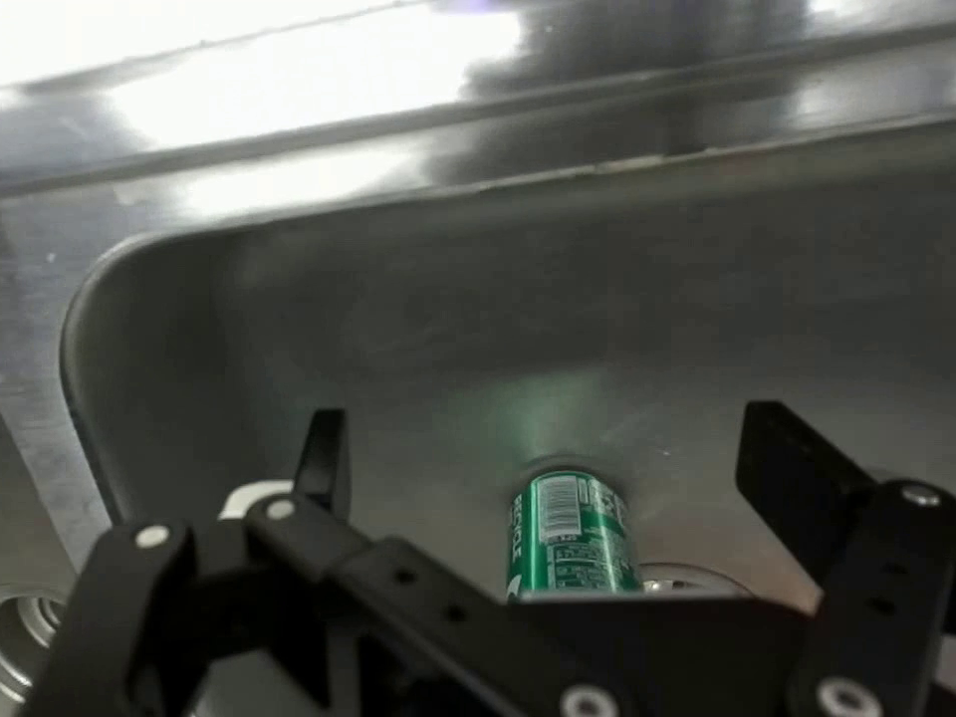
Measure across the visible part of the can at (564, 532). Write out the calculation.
True span: about 4.7 cm
Edge pixels: (510, 535), (626, 529)
Span in pixels = sqrt((626 - 510)^2 + (535 - 529)^2) = 116 px
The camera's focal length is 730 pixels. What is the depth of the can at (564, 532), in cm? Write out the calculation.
Depth = focal length * true span / span in pixels = 730 * 4.7 / 116 = 29.6 cm
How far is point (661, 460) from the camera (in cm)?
32.2
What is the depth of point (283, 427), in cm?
32.0
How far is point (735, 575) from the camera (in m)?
0.346
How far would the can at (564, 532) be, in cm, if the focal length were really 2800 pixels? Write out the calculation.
Depth = focal length * true span / span in pixels = 2800 * 4.7 / 116 = 113.4 cm
